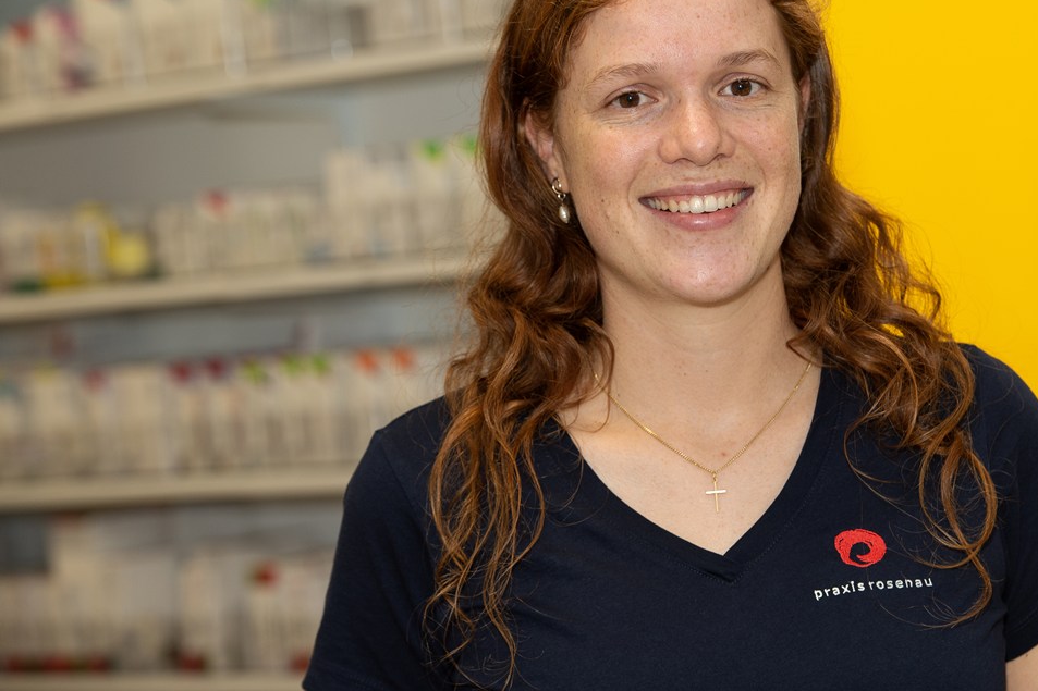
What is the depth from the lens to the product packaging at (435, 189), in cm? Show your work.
Edge pixels: (426, 141), (439, 250)
Actual size across the view ≈ 11.0 cm
Size in the image = √((439 - 426)² + (250 - 141)²) = 110 px
Focal length ≈ 4410 px
Distance from the camera = focal length × actual size / size in the image = 4410 × 11.0 / 110 = 441.0 cm
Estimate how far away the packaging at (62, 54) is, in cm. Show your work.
Edge pixels: (55, 6), (71, 92)
Actual size across the view ≈ 9.3 cm
Size in the image = √((71 - 55)² + (92 - 6)²) = 87 px
Distance from the camera = focal length × actual size / size in the image = 4410 × 9.3 / 87 = 471.4 cm
